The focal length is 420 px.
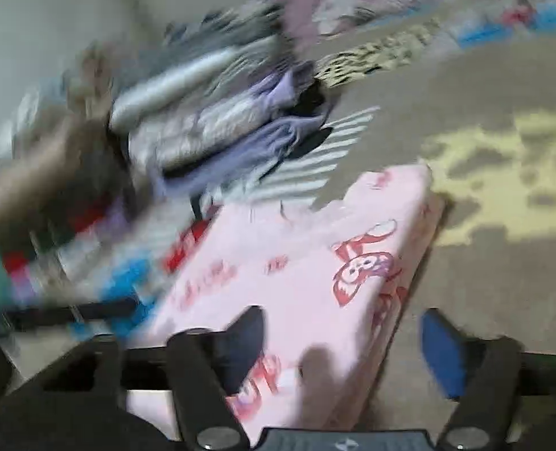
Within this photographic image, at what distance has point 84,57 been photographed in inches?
69.07

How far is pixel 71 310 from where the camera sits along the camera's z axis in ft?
0.75

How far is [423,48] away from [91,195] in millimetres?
509

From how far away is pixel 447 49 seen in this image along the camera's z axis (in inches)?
19.12

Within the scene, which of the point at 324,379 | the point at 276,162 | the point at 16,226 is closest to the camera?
the point at 324,379

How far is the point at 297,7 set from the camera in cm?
140.1

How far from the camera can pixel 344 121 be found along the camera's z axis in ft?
1.44

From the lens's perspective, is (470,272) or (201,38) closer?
(470,272)

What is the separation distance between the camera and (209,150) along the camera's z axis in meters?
0.52

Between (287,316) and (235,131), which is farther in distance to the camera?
(235,131)

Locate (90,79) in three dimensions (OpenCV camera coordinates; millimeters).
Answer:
(-903, -665, 1768)

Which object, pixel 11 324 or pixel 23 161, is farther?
pixel 23 161

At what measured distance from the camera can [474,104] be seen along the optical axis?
31.0 cm

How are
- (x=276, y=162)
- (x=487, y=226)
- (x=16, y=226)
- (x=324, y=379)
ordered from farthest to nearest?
(x=16, y=226) > (x=276, y=162) > (x=487, y=226) > (x=324, y=379)

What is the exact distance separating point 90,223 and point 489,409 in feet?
1.87

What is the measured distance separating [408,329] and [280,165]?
278 millimetres

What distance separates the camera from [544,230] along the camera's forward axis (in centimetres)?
16.9

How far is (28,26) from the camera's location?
1643 mm

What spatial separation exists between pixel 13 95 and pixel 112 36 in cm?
65.0

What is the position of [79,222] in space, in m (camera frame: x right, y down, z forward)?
(-0.276, -0.003, 0.542)

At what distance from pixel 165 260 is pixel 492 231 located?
0.29m

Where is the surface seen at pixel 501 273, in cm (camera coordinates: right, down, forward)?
(9.7, 2.2, 16.6)

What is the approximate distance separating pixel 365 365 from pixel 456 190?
12.9 cm
